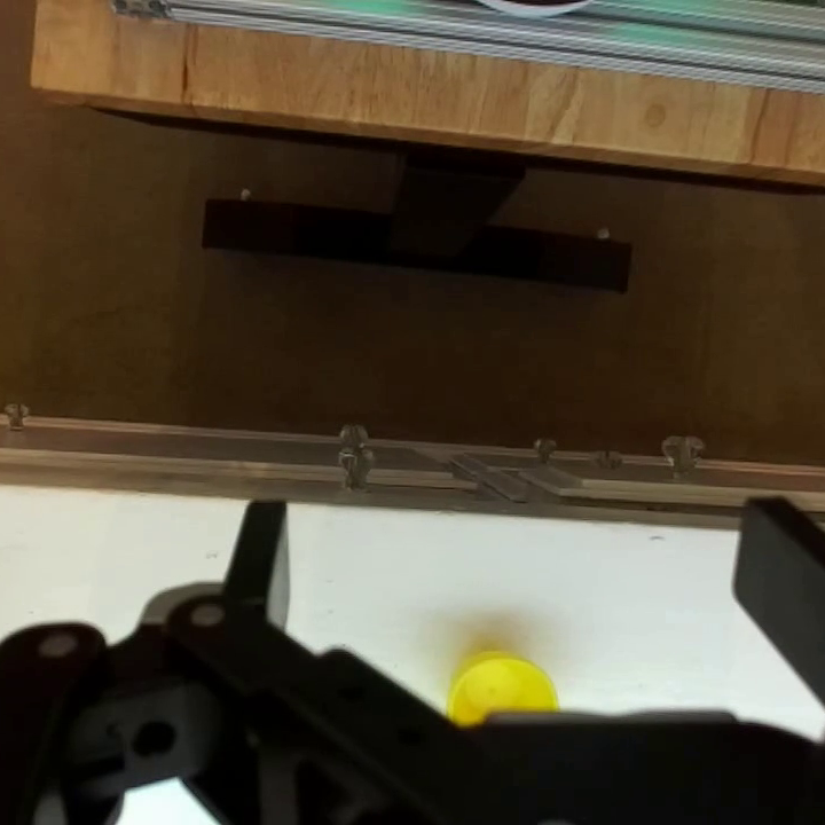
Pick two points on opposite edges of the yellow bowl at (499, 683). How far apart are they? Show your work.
Real span ~ 5.3 cm
Opposite edges: (449, 693), (546, 676)
Span in the image = sqrt((546 - 449)**2 + (693 - 676)**2) = 98 px
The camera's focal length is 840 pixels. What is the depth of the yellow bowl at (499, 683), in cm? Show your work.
Depth = focal length * real span / span in the image = 840 * 5.3 / 98 = 45.4 cm
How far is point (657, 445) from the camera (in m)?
1.365
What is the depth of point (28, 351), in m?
1.354
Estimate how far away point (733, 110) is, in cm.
49.3
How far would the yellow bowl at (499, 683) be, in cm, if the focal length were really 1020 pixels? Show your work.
Depth = focal length * real span / span in the image = 1020 * 5.3 / 98 = 55.2 cm
